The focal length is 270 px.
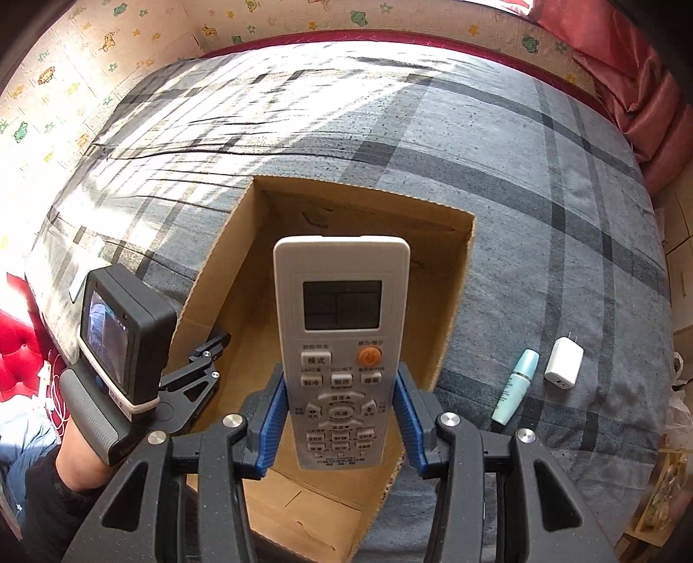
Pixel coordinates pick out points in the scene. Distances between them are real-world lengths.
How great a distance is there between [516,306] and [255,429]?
0.309 m

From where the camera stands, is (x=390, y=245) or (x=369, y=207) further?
(x=369, y=207)

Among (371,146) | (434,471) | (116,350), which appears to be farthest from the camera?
(371,146)

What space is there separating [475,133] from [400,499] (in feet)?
1.832

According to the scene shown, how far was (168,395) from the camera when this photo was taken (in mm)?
163

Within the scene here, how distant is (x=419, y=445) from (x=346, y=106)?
555mm

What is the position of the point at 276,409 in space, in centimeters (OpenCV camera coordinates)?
(-2.4, 4.0, 8.9)

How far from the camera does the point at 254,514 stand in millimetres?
161

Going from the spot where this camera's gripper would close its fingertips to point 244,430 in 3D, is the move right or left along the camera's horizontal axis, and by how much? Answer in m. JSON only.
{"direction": "left", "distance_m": 0.033}

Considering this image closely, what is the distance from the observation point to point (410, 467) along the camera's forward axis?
235 mm

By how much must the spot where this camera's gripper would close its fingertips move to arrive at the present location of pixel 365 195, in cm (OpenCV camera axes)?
(1.9, -12.5, 8.6)

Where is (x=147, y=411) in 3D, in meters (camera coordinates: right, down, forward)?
(-0.131, 0.075, 0.132)

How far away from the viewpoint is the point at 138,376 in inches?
4.61

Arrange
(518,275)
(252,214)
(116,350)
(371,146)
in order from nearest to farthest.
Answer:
(116,350)
(252,214)
(518,275)
(371,146)

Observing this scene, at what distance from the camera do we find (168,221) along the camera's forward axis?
0.398m

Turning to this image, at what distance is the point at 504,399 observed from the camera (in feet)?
0.756

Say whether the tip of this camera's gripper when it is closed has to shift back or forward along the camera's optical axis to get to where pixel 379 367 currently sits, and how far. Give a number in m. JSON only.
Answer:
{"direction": "back", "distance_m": 0.030}

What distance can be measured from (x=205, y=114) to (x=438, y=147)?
1.948 feet

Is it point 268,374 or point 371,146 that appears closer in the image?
point 268,374

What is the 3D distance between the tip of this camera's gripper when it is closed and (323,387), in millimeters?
30

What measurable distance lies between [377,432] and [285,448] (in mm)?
202

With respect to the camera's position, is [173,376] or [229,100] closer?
[173,376]

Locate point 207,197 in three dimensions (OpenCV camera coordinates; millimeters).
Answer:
(-235, -181, 401)

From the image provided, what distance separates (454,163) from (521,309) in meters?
0.238

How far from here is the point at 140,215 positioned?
41.8 cm

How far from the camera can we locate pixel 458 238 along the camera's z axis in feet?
0.705

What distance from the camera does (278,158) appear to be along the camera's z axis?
40.3 cm
